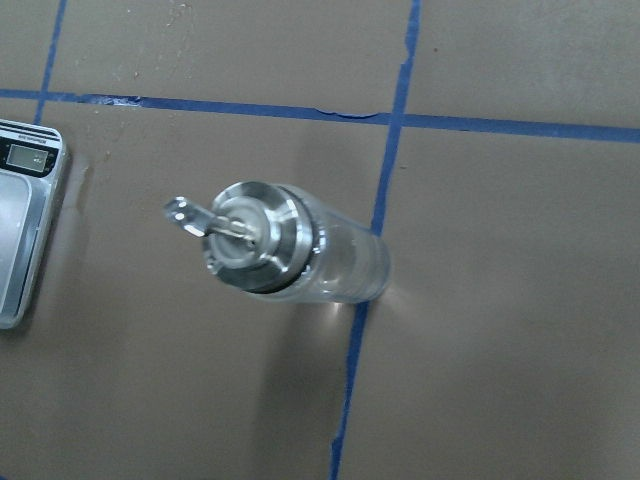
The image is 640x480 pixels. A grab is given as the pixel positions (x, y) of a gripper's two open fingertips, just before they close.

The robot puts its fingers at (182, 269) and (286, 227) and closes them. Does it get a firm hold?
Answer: Yes

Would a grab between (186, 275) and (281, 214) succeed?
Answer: Yes

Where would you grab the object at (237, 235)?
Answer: [[203, 290], [259, 165]]

